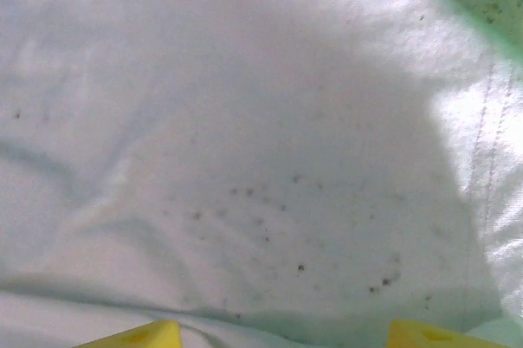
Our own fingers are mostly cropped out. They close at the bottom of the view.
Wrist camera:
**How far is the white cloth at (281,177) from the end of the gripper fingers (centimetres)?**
6.4cm

